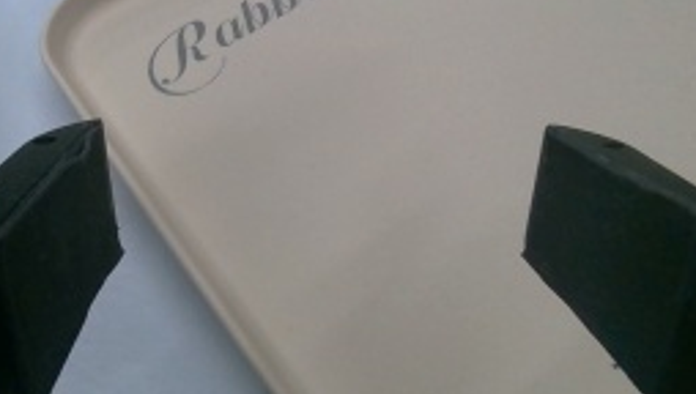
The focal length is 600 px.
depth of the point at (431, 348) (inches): 6.6
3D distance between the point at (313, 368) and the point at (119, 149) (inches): 3.9
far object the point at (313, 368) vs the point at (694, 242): point at (313, 368)
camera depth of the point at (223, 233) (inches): 7.2
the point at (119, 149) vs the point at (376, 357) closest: point at (376, 357)
